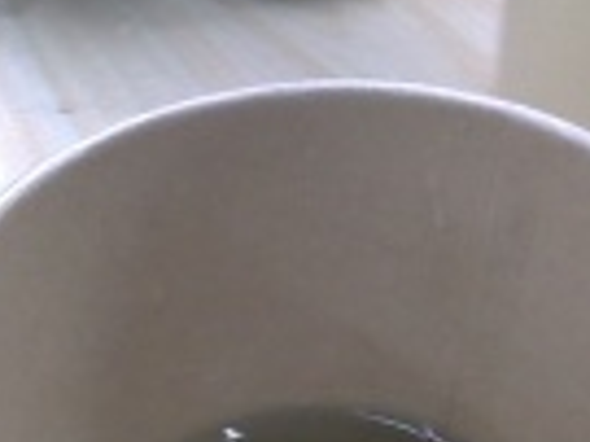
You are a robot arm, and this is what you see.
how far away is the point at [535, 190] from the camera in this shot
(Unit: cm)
9.5 cm
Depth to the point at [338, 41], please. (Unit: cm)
29.8 cm
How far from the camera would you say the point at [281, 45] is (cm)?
29.7 cm
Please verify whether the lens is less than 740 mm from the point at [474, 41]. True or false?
True
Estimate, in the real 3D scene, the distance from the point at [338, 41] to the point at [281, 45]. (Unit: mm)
18 mm
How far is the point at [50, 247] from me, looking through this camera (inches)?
3.6 in
